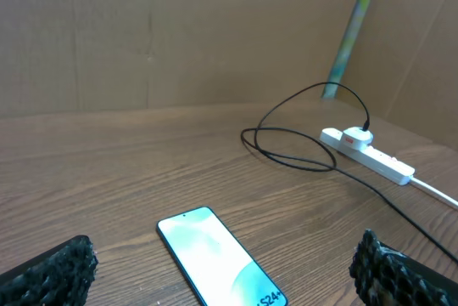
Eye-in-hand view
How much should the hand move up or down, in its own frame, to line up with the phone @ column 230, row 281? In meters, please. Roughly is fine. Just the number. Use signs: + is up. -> -0.17
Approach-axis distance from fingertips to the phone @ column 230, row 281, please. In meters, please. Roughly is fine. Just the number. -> 0.12
